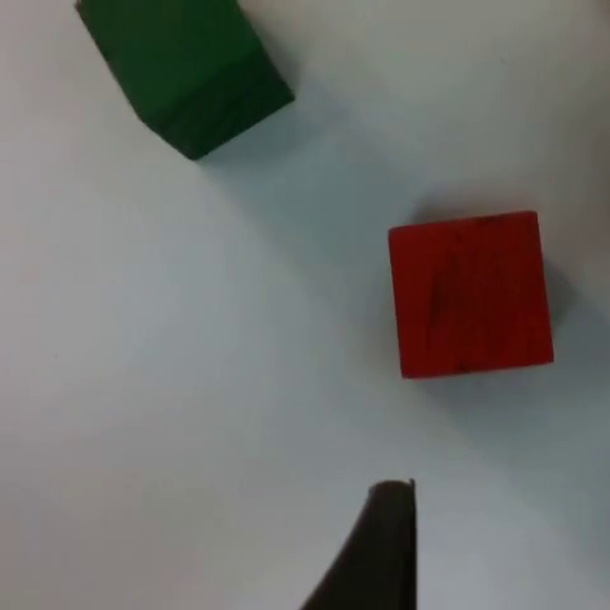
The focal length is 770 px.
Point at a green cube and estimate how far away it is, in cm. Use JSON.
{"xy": [187, 60], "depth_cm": 25.8}
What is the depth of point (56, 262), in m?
0.304
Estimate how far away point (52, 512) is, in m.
0.295
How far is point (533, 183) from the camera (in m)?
0.294
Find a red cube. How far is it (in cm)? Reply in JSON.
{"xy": [467, 276], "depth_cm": 24.4}
